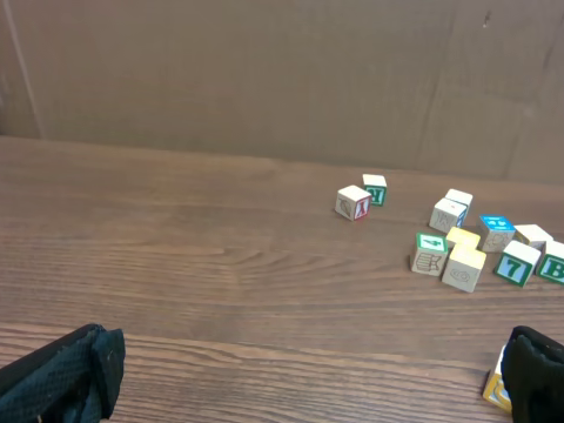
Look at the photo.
How far is the white acorn cube at (353, 197) from my fingertips? Reply in plain English.
=> From the fingertips, the distance to the white acorn cube at (353, 197) comes to 14.7 in.
